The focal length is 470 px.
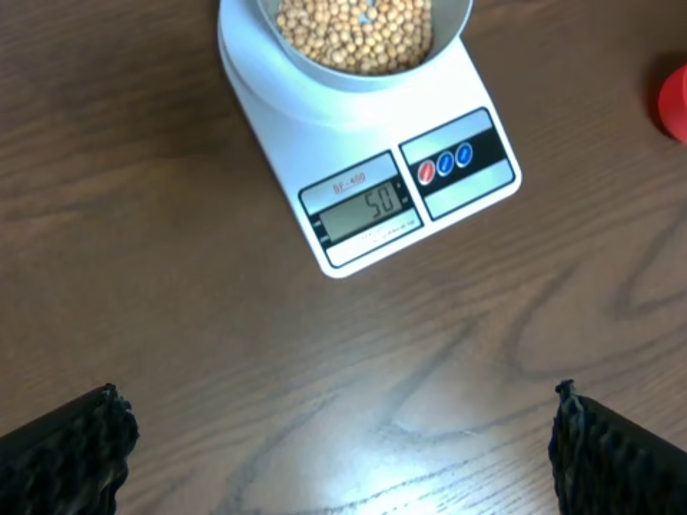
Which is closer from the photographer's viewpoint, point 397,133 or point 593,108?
point 397,133

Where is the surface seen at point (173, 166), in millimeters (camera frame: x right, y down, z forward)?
(-112, -60, 309)

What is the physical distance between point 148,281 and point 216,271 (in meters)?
0.044

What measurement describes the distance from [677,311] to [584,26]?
225mm

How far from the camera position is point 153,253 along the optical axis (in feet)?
0.997

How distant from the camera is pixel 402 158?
0.996 ft

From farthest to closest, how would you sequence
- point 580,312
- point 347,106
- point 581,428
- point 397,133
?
point 580,312 → point 397,133 → point 347,106 → point 581,428

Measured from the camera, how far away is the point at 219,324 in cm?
30.5

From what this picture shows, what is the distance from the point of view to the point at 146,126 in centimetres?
30.9

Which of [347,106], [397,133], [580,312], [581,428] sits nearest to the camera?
[581,428]

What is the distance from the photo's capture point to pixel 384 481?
1.015ft

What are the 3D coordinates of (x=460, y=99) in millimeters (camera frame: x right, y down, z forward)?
(78, -105, 309)

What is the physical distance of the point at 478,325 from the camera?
32.3cm

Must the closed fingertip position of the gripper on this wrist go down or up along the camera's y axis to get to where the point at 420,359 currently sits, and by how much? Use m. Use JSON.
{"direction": "down", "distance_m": 0.036}

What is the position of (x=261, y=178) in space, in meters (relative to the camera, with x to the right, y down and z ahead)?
(-0.055, -0.053, 0.314)

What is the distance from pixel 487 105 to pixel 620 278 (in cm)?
16.1

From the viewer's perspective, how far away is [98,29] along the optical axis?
1.017ft

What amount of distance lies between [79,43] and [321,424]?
0.983ft

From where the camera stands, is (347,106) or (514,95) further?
(514,95)

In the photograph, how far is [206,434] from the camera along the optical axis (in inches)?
11.80

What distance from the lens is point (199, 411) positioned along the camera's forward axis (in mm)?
300

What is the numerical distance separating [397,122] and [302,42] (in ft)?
0.253

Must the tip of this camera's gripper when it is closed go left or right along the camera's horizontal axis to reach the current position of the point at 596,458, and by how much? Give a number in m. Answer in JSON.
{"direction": "right", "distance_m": 0.047}

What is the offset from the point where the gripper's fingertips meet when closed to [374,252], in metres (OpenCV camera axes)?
(0.020, -0.037, 0.208)

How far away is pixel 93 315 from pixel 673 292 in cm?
40.7

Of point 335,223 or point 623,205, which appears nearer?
point 335,223

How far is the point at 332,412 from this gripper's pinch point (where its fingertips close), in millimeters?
225
